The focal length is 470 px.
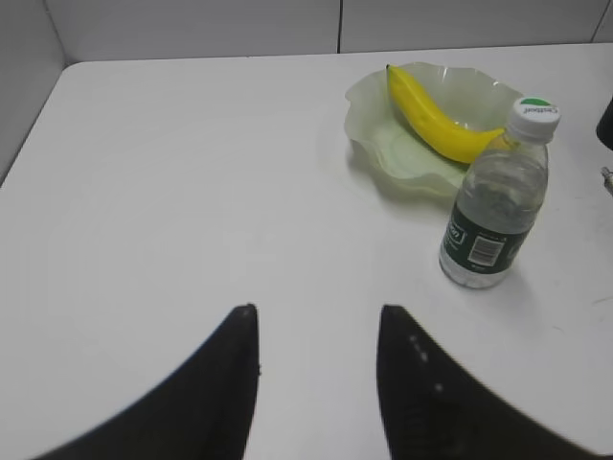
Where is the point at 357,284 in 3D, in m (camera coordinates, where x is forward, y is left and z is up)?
(0.422, -0.046, -0.064)

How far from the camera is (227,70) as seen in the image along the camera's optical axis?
0.67 meters

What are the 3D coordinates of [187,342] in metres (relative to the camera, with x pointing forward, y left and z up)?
(0.383, 0.097, -0.105)

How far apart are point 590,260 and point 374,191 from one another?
212 millimetres

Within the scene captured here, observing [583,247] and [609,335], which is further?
[583,247]

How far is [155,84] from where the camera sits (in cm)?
64.5

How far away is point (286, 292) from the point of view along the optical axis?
415mm

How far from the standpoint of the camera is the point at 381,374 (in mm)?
111

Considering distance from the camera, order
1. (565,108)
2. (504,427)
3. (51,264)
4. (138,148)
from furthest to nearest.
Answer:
(565,108) → (138,148) → (51,264) → (504,427)

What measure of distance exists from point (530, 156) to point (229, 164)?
318mm

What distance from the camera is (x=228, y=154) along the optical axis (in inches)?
21.47

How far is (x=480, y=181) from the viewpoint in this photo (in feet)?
1.15

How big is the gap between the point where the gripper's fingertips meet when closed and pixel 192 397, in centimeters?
4.8

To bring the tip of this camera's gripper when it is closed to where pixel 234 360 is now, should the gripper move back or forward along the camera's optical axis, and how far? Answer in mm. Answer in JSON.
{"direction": "back", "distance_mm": 30}

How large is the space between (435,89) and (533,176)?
10.77 inches

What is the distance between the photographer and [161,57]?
0.69 meters

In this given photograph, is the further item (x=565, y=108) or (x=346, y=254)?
(x=565, y=108)

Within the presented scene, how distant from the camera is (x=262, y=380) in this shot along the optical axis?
36.0cm

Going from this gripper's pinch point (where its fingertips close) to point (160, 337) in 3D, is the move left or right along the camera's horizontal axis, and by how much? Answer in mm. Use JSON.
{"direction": "left", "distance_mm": 121}

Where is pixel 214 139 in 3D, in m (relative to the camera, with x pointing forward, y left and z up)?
(0.564, 0.111, 0.088)

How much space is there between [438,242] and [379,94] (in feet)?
0.68

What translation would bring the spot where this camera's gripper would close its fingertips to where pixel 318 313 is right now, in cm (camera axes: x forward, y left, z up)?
(28.1, -0.8, -5.4)

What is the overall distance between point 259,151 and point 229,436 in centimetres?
47.6

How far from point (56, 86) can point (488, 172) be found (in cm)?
57.0

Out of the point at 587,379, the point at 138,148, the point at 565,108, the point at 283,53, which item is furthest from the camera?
the point at 283,53

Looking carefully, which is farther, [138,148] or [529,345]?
[138,148]

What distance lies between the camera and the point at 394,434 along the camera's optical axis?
0.332ft
